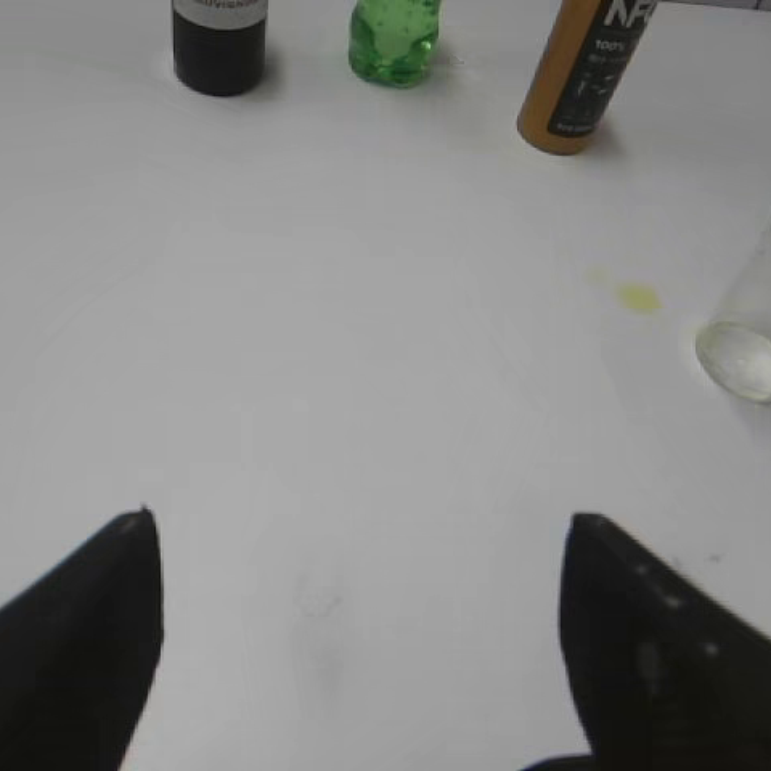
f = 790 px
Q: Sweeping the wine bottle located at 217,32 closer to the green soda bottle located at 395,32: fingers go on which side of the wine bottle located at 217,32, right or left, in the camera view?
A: left
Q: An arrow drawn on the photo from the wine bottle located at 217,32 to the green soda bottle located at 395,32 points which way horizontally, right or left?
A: right
